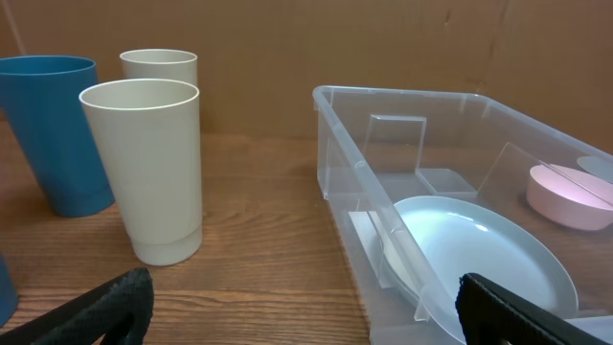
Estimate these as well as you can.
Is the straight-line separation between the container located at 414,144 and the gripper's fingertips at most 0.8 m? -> yes
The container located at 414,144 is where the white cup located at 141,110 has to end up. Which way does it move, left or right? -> right
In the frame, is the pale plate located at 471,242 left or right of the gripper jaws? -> right
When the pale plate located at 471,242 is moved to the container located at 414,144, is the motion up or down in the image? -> up
